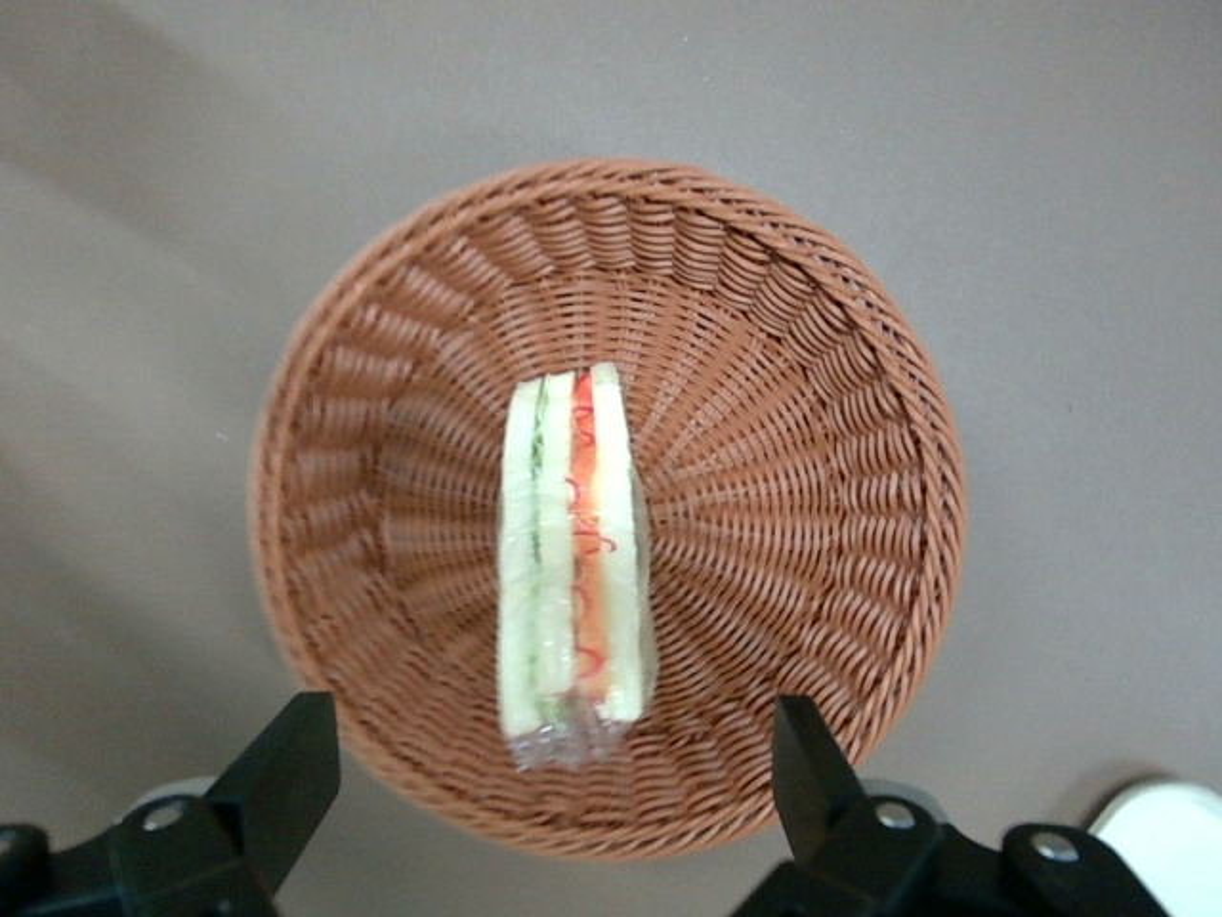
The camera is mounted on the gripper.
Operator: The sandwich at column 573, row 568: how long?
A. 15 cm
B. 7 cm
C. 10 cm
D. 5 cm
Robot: A
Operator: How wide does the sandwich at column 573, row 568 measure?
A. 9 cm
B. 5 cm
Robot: B
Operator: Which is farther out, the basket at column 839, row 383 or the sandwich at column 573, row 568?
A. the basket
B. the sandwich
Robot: A
